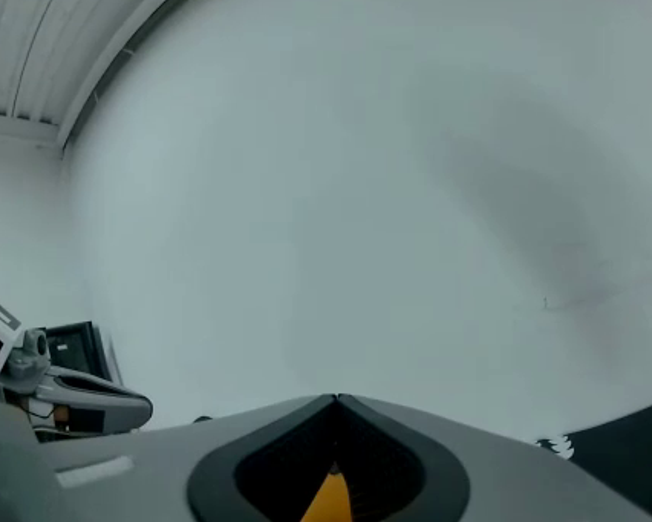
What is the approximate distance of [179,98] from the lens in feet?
2.393

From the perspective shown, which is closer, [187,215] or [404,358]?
[404,358]

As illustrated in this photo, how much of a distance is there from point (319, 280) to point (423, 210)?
0.815 feet

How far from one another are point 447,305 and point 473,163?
0.267 meters

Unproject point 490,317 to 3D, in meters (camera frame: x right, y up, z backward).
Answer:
(0.295, -0.095, -0.349)

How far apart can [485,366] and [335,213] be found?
16.53 inches

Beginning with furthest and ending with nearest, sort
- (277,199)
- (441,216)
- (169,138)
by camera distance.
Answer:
(169,138), (277,199), (441,216)

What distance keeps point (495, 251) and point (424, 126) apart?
0.271 meters

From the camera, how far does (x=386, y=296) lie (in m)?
0.427

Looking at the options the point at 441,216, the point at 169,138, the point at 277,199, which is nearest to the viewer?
the point at 441,216

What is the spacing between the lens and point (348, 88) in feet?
1.525

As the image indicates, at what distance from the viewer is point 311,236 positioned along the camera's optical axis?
0.493m

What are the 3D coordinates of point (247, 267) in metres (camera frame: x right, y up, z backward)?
(-0.196, -0.013, -0.563)

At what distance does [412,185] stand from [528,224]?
223mm

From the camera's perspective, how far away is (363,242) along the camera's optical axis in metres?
0.447

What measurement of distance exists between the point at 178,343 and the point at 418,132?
35.94 inches

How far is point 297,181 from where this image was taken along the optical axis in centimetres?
50.8

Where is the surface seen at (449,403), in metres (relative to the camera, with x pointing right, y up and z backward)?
(0.243, -0.278, -0.368)

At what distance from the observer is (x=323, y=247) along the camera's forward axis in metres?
0.481

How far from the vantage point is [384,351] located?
0.425 m

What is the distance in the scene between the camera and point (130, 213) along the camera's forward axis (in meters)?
0.843

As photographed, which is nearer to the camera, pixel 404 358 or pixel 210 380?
pixel 404 358

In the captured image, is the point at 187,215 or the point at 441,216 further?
the point at 187,215
